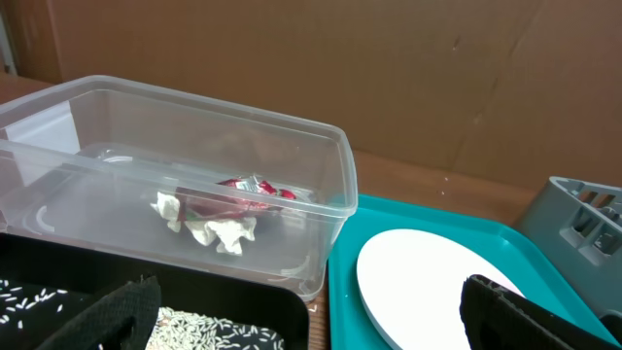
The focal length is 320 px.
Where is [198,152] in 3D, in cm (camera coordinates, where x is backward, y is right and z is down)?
(-42.2, -15.2, -3.2)

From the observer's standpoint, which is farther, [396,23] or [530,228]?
[396,23]

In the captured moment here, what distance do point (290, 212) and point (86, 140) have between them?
0.287 meters

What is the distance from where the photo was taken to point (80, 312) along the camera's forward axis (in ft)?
0.214

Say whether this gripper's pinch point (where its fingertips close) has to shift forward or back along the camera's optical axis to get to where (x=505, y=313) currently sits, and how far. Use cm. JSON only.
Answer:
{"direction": "back", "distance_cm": 2.1}

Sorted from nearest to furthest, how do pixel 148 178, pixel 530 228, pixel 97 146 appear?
pixel 148 178 < pixel 97 146 < pixel 530 228

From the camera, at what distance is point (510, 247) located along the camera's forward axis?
0.447 m

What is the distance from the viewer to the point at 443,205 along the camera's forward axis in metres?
0.519

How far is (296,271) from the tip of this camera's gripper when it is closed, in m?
0.226

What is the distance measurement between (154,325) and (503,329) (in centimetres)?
9.6

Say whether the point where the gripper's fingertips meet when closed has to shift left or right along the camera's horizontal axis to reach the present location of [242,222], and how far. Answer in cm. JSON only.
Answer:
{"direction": "left", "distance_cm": 6.0}

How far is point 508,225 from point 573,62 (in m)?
0.304

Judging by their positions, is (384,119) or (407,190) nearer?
(407,190)

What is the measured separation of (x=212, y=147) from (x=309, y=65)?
249mm

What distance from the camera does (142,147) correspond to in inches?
16.49

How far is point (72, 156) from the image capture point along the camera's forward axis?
236mm

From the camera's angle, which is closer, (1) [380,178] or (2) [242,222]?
(2) [242,222]

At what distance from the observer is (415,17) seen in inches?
20.22

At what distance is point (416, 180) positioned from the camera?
57.7cm

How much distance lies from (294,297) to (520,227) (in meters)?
0.409

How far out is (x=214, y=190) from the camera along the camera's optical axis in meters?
0.242

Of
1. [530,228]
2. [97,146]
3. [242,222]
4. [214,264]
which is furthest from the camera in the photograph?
[530,228]

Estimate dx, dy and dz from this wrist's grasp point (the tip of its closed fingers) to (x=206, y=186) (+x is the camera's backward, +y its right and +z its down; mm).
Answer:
(-148, -81, -26)

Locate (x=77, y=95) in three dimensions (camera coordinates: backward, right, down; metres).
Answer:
(-0.341, -0.257, -0.087)

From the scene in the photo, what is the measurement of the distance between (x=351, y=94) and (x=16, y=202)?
48.4 centimetres

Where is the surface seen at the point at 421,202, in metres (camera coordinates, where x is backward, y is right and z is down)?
(-0.512, 0.176, 0.044)

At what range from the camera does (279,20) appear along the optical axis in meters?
0.527
